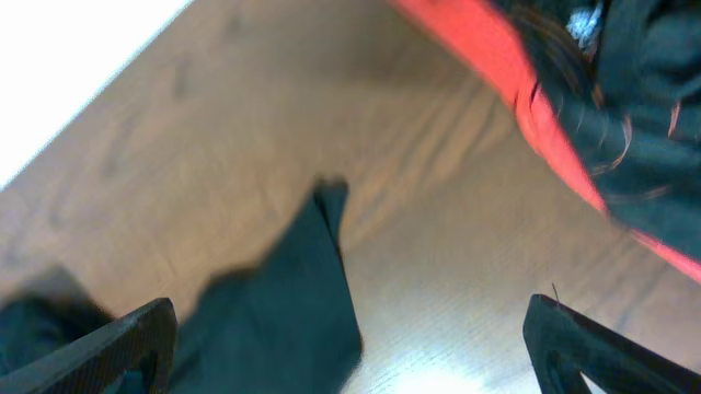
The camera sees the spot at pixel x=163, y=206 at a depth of 0.39 m.
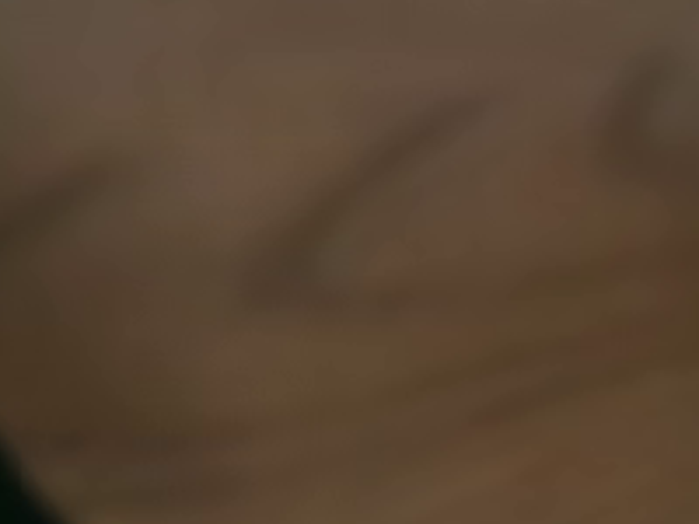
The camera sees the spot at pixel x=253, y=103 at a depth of 0.31 m.
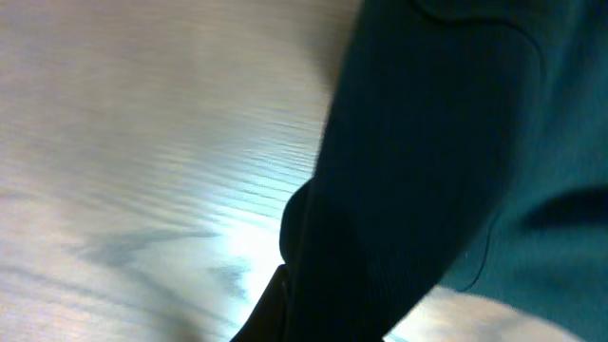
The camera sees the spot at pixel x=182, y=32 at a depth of 0.21 m.
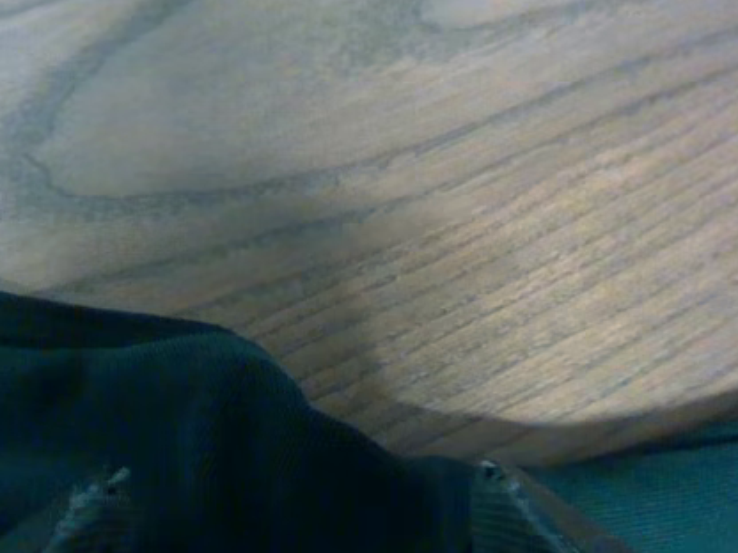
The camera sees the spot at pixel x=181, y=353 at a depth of 0.11 m.
